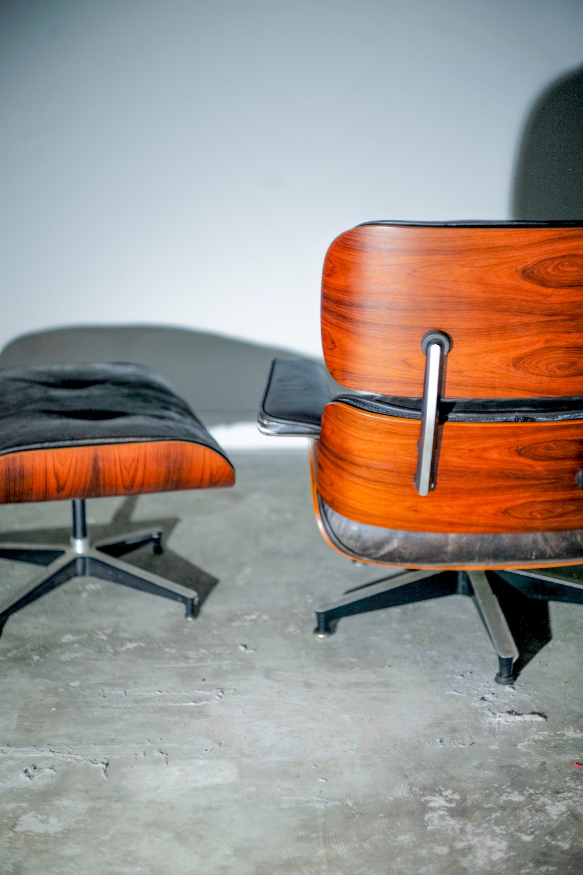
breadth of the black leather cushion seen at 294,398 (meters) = 0.16
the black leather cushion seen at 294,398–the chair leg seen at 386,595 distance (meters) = 0.50
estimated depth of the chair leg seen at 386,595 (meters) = 2.46
